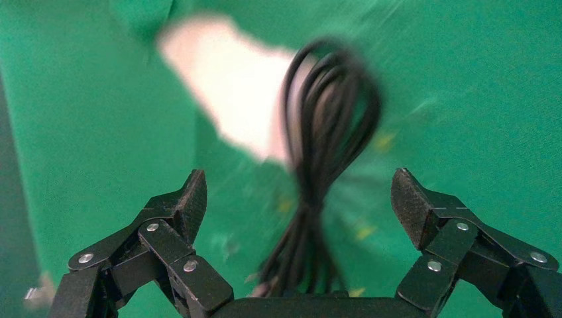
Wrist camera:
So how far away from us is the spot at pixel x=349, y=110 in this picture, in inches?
8.1in
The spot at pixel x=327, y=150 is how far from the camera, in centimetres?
22.0cm
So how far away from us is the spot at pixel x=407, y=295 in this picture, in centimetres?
7.5cm
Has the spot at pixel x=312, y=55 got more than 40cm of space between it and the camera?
no
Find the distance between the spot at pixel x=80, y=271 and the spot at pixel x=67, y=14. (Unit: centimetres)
27.1cm
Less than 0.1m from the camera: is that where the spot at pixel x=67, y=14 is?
no
